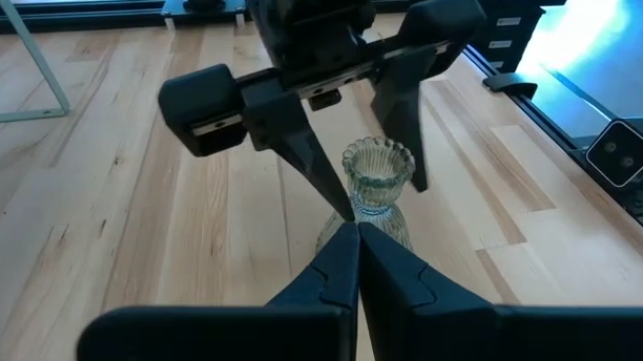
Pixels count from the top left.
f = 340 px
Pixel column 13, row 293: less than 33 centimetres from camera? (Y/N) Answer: Y
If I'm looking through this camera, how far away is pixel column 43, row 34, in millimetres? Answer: 540 millimetres
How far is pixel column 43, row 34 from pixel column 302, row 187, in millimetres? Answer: 538 millimetres
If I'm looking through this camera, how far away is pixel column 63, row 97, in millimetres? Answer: 377 millimetres
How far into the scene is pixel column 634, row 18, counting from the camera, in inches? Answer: 98.0 inches
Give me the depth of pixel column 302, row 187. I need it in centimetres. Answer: 30.5 centimetres
